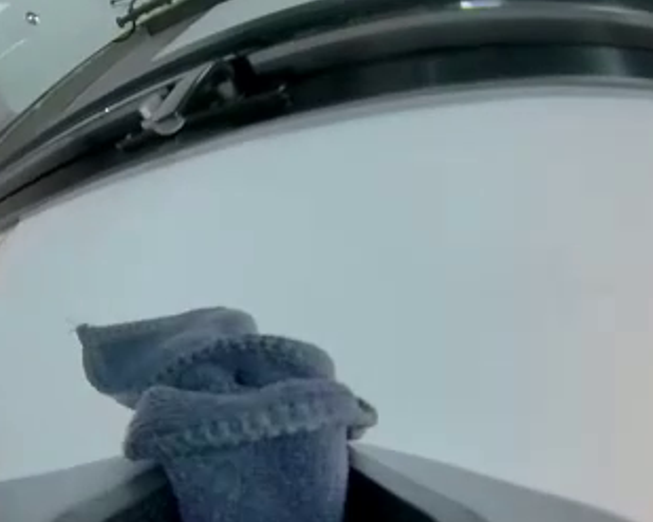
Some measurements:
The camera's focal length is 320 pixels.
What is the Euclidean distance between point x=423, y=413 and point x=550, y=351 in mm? 58mm
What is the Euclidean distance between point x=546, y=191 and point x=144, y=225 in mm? 278mm
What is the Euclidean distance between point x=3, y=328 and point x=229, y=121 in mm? 293mm
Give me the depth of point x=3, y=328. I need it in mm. 202mm
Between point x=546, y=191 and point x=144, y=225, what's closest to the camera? point x=546, y=191
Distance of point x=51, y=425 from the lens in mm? 135mm
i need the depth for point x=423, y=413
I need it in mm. 113mm
